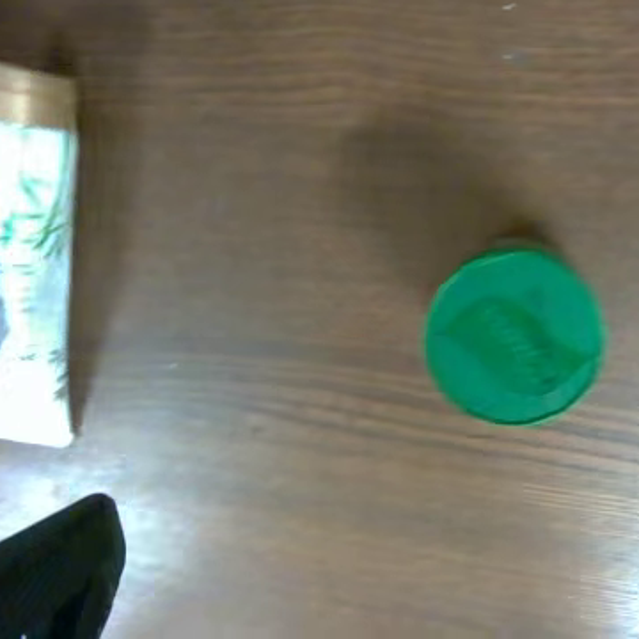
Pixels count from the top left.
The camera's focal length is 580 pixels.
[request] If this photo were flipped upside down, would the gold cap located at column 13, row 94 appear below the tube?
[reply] yes
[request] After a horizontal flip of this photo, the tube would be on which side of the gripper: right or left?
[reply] right
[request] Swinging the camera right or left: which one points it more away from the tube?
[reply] right
